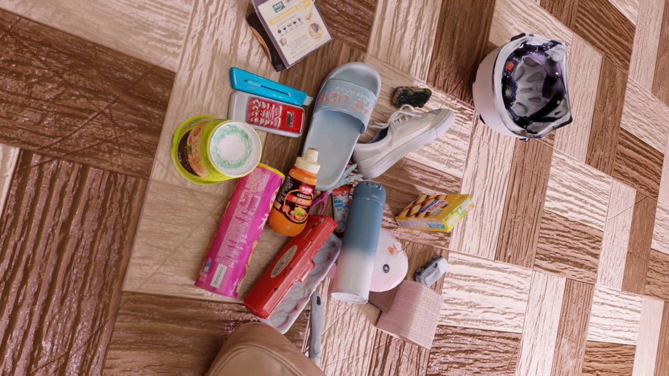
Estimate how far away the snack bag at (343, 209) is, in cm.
89.5
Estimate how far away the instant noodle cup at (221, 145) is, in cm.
70.6
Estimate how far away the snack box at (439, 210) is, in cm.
94.9
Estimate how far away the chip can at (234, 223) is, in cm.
75.8
